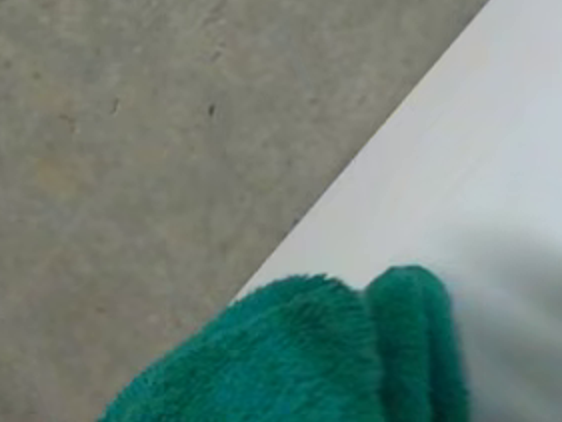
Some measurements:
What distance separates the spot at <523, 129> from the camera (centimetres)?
The camera is 37.4 centimetres from the spot at <523, 129>.

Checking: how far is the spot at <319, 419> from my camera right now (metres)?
About 0.175 metres from the camera.

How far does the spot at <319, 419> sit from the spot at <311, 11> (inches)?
About 16.2 inches apart.

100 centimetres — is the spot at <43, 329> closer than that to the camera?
Yep.

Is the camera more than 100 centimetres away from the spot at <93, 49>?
Nope.

